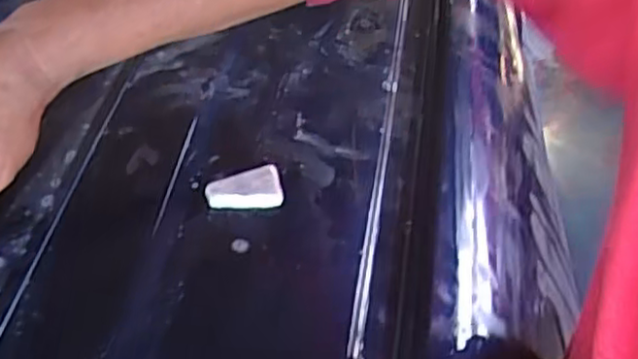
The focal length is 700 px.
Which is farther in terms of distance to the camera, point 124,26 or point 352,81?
point 352,81

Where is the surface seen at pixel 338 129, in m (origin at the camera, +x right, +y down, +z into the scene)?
(0.014, -0.037, 0.527)

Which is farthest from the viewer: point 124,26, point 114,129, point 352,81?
point 352,81

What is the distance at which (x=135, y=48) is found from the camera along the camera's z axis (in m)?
0.410

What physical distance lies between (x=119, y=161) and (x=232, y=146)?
0.081 m

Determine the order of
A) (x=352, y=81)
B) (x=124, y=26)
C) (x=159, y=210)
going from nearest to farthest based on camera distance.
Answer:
(x=124, y=26) → (x=159, y=210) → (x=352, y=81)

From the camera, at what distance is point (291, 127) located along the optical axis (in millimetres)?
522

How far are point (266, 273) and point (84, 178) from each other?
0.463 feet

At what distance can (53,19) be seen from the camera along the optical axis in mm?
394

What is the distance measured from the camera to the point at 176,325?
0.383 meters

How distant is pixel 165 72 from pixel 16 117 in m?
0.182

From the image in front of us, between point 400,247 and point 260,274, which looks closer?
point 260,274

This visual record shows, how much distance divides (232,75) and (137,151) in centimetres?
11.6

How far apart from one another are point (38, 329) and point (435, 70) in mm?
386

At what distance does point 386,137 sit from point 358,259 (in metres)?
0.127

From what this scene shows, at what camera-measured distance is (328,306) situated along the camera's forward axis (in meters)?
0.403

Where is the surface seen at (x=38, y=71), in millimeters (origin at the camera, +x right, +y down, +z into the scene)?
(-160, -62, 386)

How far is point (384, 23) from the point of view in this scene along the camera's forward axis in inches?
25.15

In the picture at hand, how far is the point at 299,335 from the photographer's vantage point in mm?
390

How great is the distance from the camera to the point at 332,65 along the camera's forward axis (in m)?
0.586

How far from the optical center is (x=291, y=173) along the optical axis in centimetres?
48.6

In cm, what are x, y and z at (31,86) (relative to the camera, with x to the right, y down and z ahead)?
(-16.4, -5.3, 38.7)
